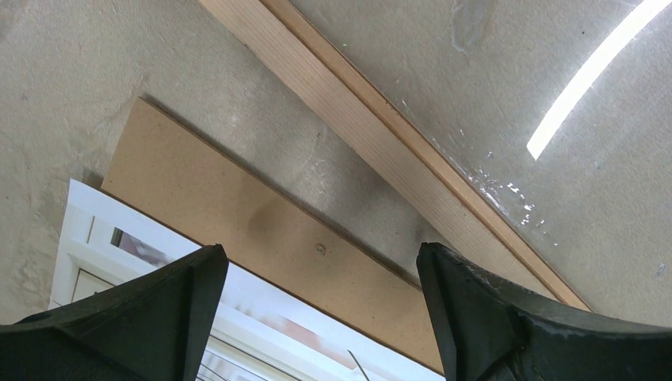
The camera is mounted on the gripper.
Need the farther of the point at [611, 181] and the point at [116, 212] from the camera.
That would be the point at [116, 212].
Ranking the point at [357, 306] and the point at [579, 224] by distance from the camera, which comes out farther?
the point at [357, 306]
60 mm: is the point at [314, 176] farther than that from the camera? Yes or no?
Yes
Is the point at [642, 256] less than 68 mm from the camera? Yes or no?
No
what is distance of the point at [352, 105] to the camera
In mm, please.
The camera is 131 mm from the point at [352, 105].
